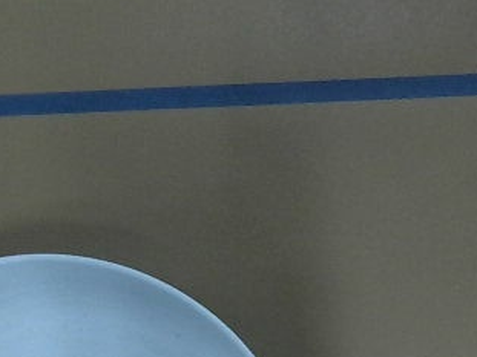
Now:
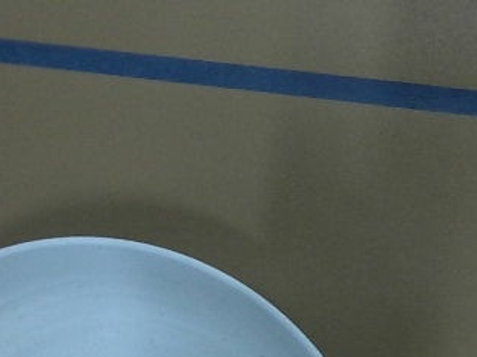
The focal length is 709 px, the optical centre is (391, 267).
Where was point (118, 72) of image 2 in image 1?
[10, 112]
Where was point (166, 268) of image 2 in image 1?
[79, 273]
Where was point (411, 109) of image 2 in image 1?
[269, 105]
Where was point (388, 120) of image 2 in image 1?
[251, 117]
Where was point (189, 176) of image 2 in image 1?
[88, 193]
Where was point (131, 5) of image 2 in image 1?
[11, 52]
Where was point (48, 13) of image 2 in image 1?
out of view
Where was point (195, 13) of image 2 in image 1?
[69, 51]
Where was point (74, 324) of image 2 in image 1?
[9, 335]
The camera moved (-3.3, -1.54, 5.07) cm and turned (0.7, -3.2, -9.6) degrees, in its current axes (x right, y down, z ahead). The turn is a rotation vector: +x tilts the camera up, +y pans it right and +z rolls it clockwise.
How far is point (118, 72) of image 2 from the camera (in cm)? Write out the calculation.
In image 1: (10, 112)
Lens distortion: small
Corrected for the turn = (10, 112) rotated by (-0.7, 3.2, 9.6) degrees = (90, 69)
Parallax in x = 90 − 118 = -28 px
Pixels from centre = 90 − 391 = -301 px
Depth = (focal length × move right − pixels from centre × move ahead) ÷ parallax = (709 × (-3.3) − (-301) × 5.07) ÷ (-28) = (-2339.7 − (-1526.07)) ÷ (-28) = -813.63 ÷ (-28) = 29.1 cm
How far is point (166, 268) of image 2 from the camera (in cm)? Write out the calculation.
In image 1: (79, 273)
Lens distortion: small
Corrected for the turn = (79, 273) rotated by (-0.7, 3.2, 9.6) degrees = (128, 234)
Parallax in x = 128 − 166 = -38 px
Pixels from centre = 128 − 391 = -263 px
Depth = (focal length × move right − pixels from centre × move ahead) ÷ parallax = (709 × (-3.3) − (-263) × 5.07) ÷ (-38) = (-2339.7 − (-1333.41)) ÷ (-38) = -1006.29 ÷ (-38) = 26.5 cm
